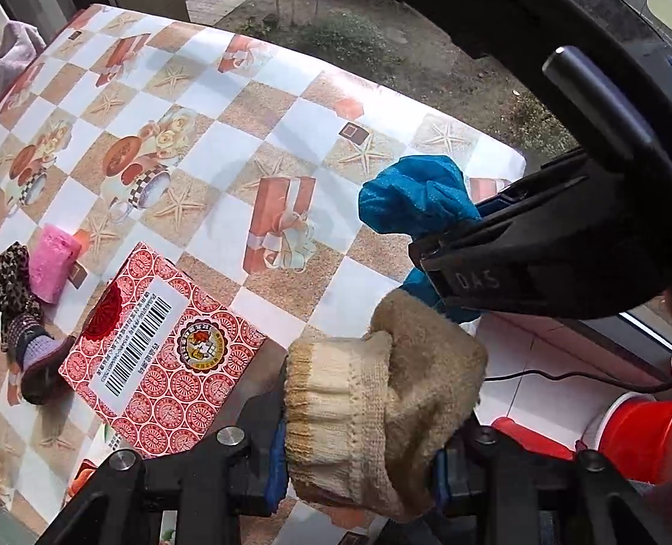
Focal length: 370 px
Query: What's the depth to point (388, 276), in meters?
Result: 0.308 meters
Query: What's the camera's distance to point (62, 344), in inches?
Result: 9.9 inches
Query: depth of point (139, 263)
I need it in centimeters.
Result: 15.0 centimeters
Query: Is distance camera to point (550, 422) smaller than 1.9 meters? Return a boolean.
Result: True
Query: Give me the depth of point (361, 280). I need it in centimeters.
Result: 30.7 centimeters
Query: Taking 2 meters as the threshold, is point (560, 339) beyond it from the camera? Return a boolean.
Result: False
